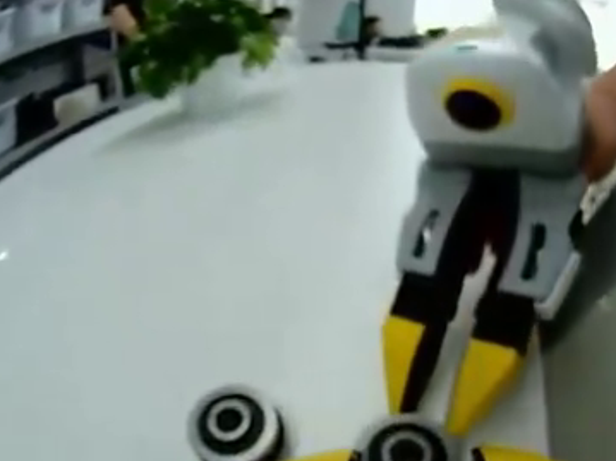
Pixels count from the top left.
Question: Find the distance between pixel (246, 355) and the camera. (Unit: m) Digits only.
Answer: 0.193

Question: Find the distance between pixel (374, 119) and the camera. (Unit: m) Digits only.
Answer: 0.597

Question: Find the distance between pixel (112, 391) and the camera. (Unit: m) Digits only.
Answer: 0.179

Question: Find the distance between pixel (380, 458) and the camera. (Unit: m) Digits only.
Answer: 0.116

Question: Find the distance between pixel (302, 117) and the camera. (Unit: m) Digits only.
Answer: 0.638

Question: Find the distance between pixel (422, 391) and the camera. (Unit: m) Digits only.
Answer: 0.154

